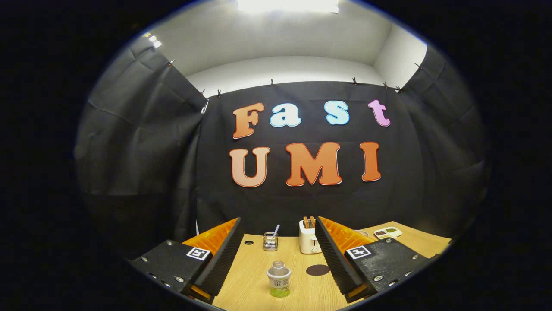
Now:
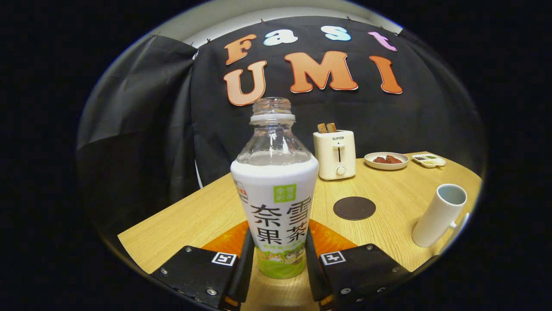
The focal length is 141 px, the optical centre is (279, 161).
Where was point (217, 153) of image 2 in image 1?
[216, 216]
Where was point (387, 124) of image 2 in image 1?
[360, 207]
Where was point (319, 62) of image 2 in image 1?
[314, 156]
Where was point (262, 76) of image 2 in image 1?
[265, 164]
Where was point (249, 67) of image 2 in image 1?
[254, 151]
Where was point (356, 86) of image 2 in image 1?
[340, 181]
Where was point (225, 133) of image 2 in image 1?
[226, 204]
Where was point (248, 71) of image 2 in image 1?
[252, 155]
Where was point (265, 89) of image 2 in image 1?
[265, 178]
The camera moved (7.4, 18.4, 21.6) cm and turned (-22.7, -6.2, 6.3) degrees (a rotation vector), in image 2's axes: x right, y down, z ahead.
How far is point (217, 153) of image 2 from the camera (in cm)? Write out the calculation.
In image 1: (216, 216)
Lens distortion: too large to triangulate
Estimated depth ~ 82.5 cm
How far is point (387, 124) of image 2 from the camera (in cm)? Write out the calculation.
In image 1: (360, 207)
Lens distortion: too large to triangulate
Estimated depth ~ 52.0 cm
